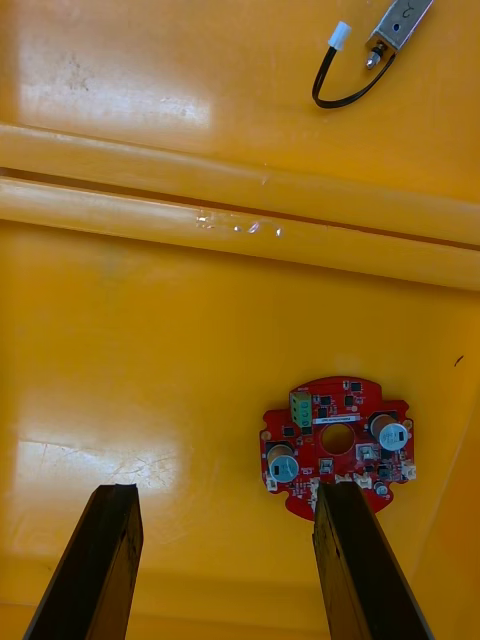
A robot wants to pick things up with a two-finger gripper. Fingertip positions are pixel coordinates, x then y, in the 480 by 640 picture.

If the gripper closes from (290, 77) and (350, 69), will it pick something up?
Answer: Yes

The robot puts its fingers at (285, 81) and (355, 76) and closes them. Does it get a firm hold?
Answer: Yes

